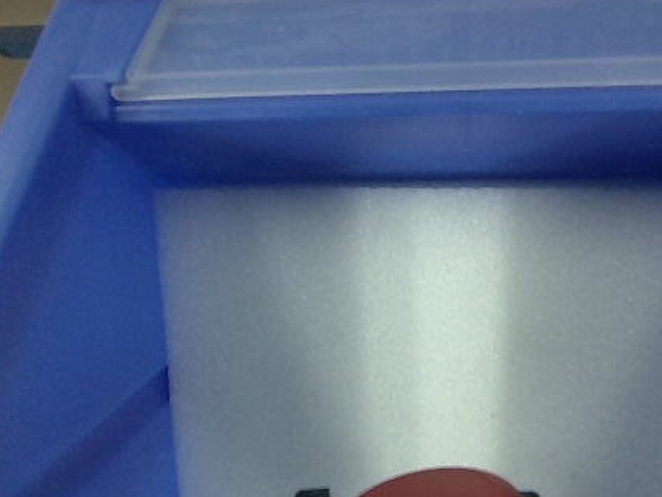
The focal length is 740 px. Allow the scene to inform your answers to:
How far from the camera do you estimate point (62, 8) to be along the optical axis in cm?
18.2

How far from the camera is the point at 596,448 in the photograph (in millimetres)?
200

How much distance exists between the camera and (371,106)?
15.9 centimetres

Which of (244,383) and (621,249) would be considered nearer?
(621,249)

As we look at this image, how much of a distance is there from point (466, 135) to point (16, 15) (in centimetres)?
15.7

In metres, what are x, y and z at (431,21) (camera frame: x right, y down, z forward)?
(0.022, -0.051, 0.165)

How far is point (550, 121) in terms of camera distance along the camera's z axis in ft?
0.521

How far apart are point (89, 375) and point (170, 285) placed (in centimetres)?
4.4

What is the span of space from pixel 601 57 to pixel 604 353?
8.3 cm

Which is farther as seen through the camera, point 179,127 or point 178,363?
point 178,363

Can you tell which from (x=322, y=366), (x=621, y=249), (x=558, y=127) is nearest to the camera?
(x=558, y=127)

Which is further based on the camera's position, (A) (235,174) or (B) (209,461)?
(B) (209,461)

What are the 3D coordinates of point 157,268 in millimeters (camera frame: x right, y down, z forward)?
(-49, 6, 210)

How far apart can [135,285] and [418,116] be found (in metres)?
0.089

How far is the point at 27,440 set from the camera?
152 mm

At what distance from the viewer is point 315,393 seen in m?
0.212

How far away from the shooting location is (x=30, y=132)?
0.160 meters

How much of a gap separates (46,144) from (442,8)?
0.300 feet

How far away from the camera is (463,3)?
0.167 metres

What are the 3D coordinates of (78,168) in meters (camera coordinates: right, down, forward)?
(-0.057, -0.018, 0.169)

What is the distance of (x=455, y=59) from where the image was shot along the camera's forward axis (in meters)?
0.158

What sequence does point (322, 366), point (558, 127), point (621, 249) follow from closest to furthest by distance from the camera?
1. point (558, 127)
2. point (621, 249)
3. point (322, 366)
